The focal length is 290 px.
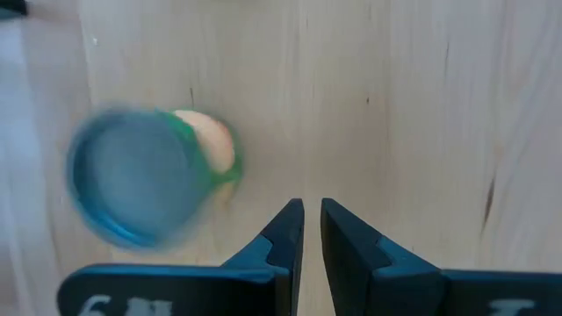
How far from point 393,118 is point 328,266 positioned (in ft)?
0.312

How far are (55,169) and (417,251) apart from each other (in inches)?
9.88

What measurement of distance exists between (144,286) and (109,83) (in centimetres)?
19.1

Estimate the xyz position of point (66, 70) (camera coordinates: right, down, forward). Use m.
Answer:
(-0.148, -0.062, 0.191)

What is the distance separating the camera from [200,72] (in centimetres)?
17.1

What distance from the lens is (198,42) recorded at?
169mm

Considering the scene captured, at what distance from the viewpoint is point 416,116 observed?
150 millimetres

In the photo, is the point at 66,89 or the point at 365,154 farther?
the point at 66,89

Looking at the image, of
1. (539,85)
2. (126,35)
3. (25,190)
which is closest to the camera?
(539,85)

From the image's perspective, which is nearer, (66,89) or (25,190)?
(66,89)

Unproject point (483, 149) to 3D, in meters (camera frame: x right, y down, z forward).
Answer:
(0.103, -0.006, 0.146)

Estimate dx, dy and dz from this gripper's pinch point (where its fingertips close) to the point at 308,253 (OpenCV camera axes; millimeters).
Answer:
(5, 38, 65)

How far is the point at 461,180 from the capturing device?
150 millimetres

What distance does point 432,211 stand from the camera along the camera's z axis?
6.13 inches

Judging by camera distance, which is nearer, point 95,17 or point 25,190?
point 95,17

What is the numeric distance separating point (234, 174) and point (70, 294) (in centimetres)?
13.9

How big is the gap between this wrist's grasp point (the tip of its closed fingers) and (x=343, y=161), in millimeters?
60

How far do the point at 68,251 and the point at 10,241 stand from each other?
0.178ft

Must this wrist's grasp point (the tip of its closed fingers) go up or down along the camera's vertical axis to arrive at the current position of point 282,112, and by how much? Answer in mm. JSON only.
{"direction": "up", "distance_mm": 47}

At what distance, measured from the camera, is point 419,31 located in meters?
0.143

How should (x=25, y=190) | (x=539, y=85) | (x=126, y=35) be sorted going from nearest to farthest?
1. (x=539, y=85)
2. (x=126, y=35)
3. (x=25, y=190)

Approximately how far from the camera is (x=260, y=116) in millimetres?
168

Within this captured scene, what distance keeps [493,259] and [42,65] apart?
30.8 centimetres

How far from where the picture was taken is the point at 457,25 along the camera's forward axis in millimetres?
140

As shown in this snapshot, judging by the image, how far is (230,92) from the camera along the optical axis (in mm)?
169

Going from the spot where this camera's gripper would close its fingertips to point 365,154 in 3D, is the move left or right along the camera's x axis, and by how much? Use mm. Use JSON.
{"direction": "right", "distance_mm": 36}

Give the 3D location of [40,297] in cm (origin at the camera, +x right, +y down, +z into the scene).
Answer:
(-19.6, 11.0, 22.8)
